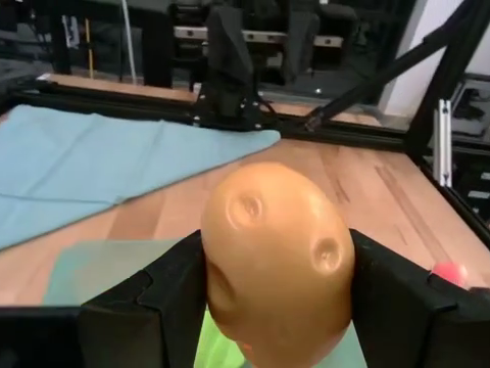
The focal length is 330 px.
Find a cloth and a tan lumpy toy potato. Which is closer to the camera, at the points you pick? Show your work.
Cloth: at (58, 164), depth ≈ 43.2 cm
Tan lumpy toy potato: at (275, 229), depth ≈ 7.6 cm
Comparison: 7.6 < 43.2
Answer: tan lumpy toy potato
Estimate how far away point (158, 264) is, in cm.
7.8
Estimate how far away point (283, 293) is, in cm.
7.8
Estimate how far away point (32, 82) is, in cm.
60.1
